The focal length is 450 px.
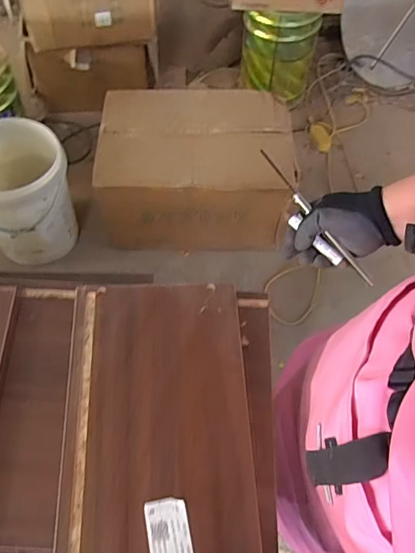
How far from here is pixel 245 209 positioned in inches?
55.26

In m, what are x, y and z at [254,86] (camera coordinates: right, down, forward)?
(0.184, -0.759, 1.896)

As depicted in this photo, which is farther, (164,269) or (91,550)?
(164,269)

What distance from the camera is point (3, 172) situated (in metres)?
1.454

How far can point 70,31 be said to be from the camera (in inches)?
60.54

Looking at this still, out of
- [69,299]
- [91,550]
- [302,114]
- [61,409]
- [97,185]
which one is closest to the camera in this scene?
[91,550]

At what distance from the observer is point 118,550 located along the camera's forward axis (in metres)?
0.401

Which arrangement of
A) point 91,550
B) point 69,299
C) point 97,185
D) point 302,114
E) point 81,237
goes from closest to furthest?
point 91,550, point 69,299, point 97,185, point 81,237, point 302,114

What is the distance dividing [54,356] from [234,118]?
1105mm

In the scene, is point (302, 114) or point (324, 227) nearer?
point (324, 227)

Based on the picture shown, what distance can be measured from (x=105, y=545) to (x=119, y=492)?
0.048 metres

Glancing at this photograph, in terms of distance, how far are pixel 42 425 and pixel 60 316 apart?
5.50 inches

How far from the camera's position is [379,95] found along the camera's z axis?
202.3cm

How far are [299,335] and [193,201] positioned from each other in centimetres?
52.7

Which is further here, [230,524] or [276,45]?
[276,45]

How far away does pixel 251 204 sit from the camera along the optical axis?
1.389 metres

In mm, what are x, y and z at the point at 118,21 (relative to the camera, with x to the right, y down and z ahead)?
(-301, -833, 1560)

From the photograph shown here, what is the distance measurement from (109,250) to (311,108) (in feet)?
3.421

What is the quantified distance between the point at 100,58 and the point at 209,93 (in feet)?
1.618

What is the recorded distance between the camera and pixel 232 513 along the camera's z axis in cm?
41.8

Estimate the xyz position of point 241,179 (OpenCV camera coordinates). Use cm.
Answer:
(9.4, -27.3, 132.9)

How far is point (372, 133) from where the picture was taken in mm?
1854

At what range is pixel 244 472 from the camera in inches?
17.27
